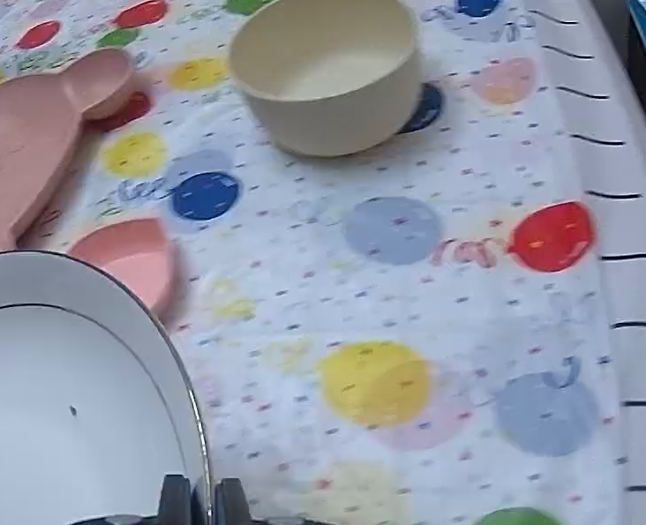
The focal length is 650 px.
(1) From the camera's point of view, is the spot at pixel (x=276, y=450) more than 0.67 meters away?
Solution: No
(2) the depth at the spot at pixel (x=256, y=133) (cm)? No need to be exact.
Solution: 41 centimeters from the camera.
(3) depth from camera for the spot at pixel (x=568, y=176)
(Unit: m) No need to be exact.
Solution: The spot at pixel (x=568, y=176) sits about 0.34 meters away.
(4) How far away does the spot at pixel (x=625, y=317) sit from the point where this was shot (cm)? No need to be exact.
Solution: I'd estimate 29 centimeters.
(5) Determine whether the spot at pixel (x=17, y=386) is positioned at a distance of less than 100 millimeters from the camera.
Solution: No
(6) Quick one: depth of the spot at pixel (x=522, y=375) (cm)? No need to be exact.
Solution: It's 29 centimeters away.
